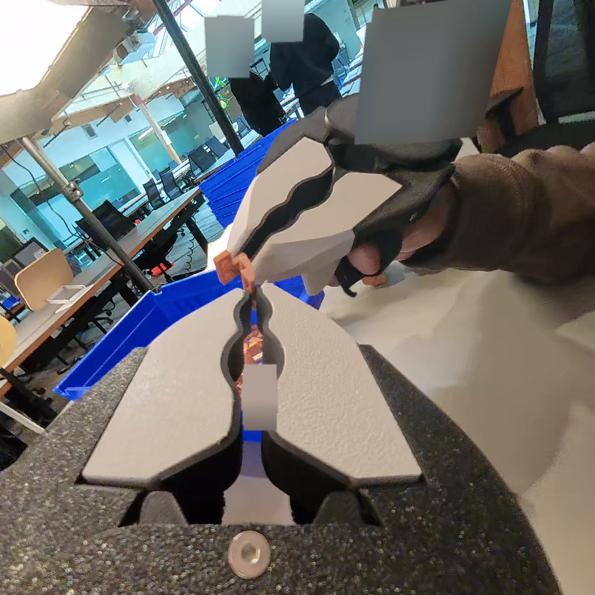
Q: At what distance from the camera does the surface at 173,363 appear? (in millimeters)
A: 85 millimeters
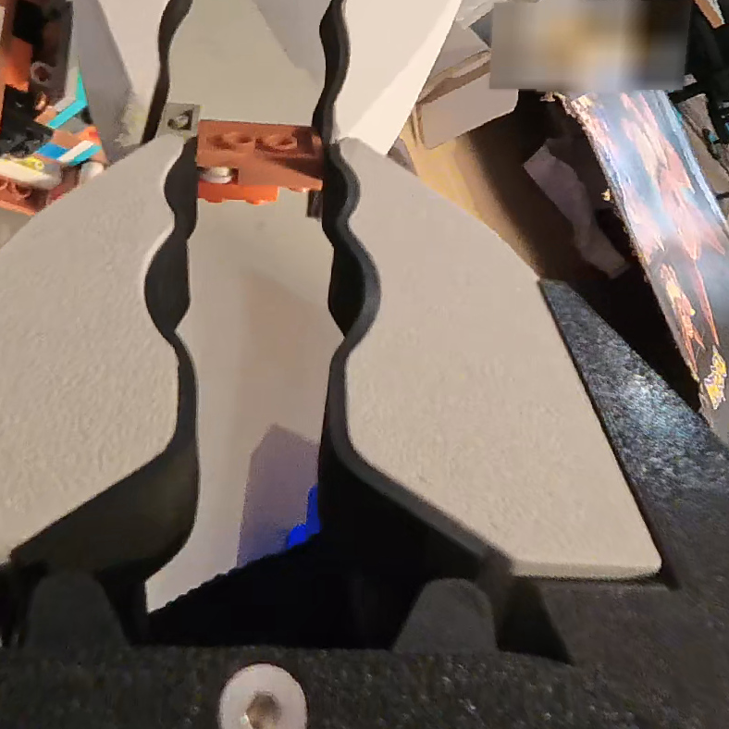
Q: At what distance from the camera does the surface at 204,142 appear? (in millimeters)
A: 132 millimeters
